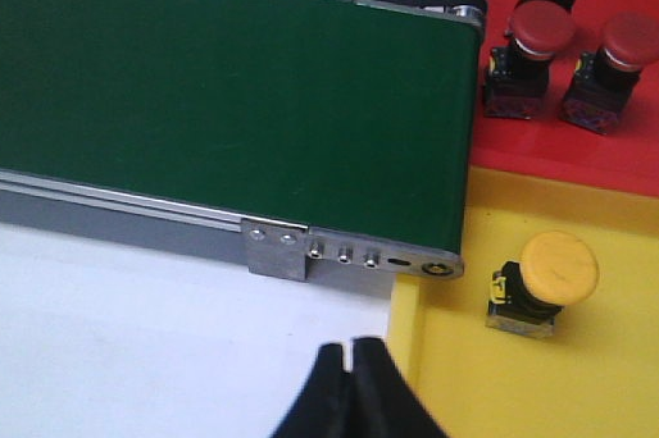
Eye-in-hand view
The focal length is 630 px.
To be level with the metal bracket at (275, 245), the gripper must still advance 205 millimetres.
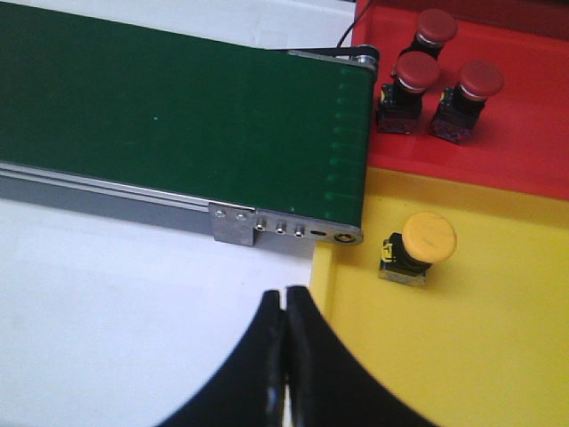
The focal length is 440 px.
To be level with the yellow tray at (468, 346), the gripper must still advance 187 millimetres.
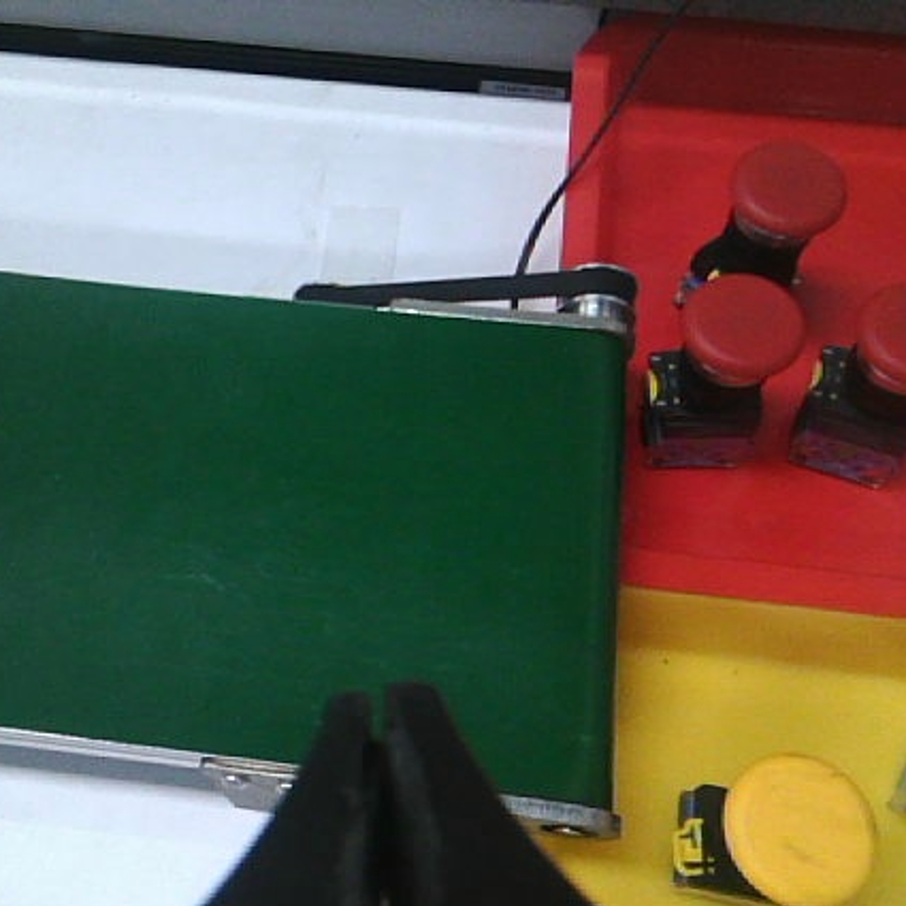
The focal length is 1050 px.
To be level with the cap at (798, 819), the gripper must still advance 124 millimetres.
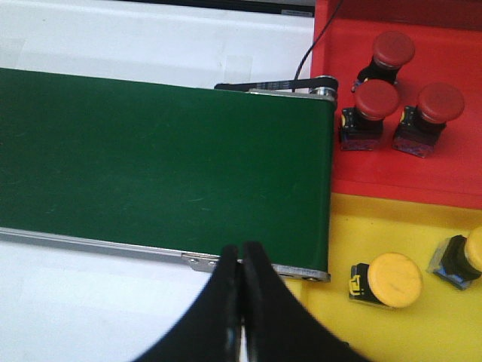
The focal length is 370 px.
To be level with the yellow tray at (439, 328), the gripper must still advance 154 millimetres.
